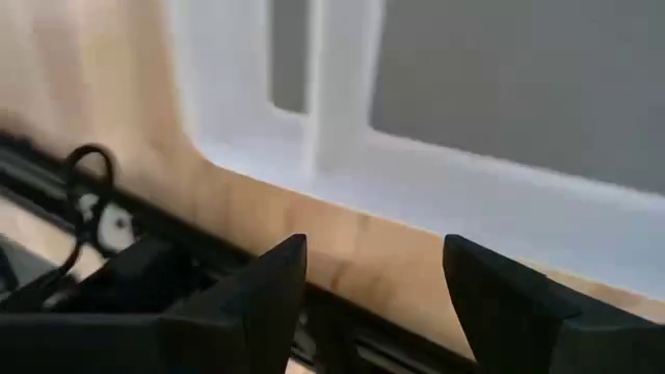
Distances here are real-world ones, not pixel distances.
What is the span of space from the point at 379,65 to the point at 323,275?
15.7cm

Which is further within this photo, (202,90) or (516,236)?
(202,90)

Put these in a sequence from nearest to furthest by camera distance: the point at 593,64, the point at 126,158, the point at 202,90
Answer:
the point at 593,64 < the point at 202,90 < the point at 126,158

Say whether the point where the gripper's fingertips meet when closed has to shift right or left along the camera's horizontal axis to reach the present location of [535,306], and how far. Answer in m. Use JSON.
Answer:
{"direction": "right", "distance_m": 0.026}

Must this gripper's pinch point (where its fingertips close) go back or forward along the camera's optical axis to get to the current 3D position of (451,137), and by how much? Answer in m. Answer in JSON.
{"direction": "forward", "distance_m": 0.058}

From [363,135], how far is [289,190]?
0.07 m

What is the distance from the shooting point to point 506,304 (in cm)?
6.4

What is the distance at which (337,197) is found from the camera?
21.3 cm

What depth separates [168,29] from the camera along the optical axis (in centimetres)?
20.8

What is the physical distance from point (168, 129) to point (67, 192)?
15.4 cm

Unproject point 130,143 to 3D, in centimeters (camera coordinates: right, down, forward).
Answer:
(-17.0, -3.8, 27.6)

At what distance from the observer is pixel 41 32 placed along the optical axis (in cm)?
25.7

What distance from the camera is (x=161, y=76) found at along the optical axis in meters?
0.23

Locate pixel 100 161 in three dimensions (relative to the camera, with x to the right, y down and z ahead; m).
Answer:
(-0.211, -0.026, 0.299)

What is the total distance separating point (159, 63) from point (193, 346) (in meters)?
0.23

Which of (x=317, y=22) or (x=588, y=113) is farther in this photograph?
(x=317, y=22)

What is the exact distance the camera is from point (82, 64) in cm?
25.5

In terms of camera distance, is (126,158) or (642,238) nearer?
(642,238)

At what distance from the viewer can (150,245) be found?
255mm

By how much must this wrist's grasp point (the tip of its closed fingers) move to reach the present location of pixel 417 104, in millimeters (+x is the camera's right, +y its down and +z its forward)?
(31, -62, 58)

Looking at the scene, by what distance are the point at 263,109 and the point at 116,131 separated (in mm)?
152

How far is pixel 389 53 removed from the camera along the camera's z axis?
0.16 m

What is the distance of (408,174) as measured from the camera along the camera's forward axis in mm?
189

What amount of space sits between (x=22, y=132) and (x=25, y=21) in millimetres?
130

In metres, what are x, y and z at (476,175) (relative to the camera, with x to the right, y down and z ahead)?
(0.073, -0.008, 0.174)

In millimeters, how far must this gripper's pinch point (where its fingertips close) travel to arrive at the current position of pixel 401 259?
119

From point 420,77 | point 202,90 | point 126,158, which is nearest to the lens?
point 420,77
